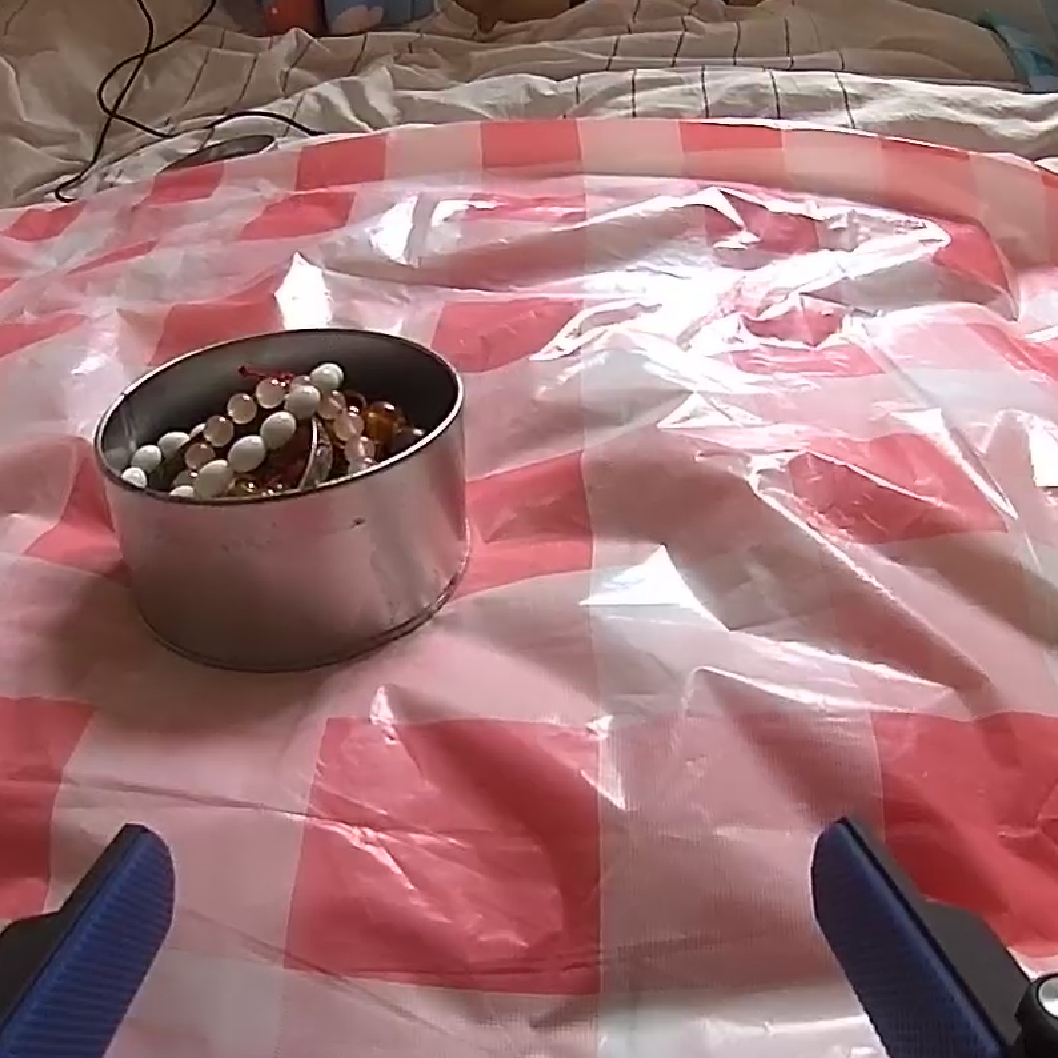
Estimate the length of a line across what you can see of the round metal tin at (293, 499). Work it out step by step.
Actual span ≈ 8.6 cm
Edge pixels: (115, 533), (464, 468)
Span in pixels = sqrt((464 - 115)^2 + (533 - 468)^2) = 355 px
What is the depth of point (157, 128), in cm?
58.6
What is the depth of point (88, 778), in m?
0.158
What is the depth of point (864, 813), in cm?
13.9
